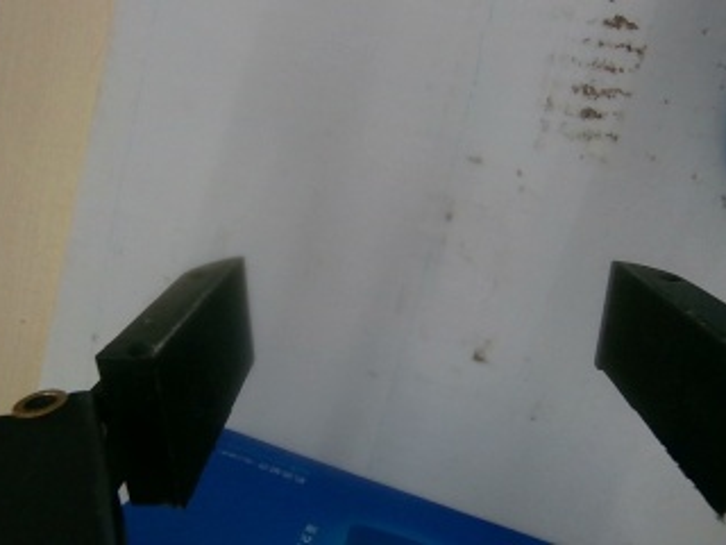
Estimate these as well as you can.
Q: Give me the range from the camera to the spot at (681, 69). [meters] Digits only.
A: 0.233
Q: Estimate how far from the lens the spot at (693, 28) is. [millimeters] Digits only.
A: 231
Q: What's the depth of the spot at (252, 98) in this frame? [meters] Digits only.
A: 0.268
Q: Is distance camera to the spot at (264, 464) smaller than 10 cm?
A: no
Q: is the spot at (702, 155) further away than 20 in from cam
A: no
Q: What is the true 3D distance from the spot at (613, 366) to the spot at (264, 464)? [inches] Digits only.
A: 8.0
